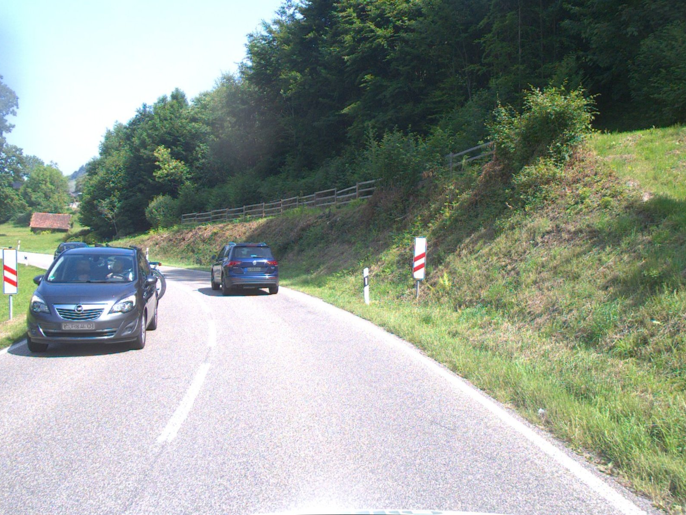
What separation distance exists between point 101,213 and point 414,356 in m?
73.0

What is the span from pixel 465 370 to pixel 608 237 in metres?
3.41

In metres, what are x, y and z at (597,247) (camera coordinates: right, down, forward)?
(3.89, -0.14, 10.52)

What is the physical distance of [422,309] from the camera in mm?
14595

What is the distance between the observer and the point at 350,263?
26.7 metres

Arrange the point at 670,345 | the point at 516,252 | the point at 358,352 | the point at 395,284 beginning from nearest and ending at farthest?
the point at 670,345
the point at 358,352
the point at 516,252
the point at 395,284

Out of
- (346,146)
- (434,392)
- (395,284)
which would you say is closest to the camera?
(434,392)

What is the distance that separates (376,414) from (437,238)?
14.2 m

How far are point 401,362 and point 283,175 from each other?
45.3 meters

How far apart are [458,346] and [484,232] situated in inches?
280

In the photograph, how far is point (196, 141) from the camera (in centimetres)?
7006

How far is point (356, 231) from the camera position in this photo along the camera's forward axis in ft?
96.9

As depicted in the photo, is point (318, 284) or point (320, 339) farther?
point (318, 284)

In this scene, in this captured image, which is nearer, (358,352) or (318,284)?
(358,352)

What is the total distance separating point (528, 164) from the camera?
1796cm

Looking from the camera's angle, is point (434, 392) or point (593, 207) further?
point (593, 207)

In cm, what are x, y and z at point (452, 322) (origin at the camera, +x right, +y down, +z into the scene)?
(193, 108, 1217)

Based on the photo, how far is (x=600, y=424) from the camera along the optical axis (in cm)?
581

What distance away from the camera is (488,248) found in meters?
14.9

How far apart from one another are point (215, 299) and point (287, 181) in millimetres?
32010

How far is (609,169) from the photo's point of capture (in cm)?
1431

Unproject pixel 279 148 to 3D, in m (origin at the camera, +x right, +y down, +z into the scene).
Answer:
(-5.48, -8.91, 59.68)

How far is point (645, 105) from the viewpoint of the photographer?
25.7 meters
